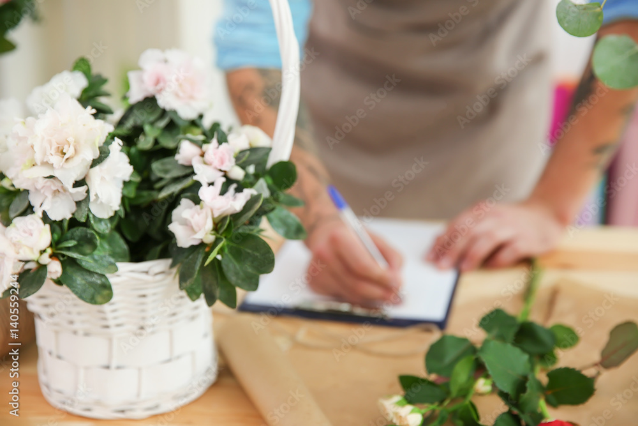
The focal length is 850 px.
The overall length of the blue clipboard clip seen at column 341, row 309 works out to 3.8 in.
In the real scene, the clipboard seen at column 415, row 289 and the blue clipboard clip seen at column 341, row 309 are separated by 3.6 in, point to point.
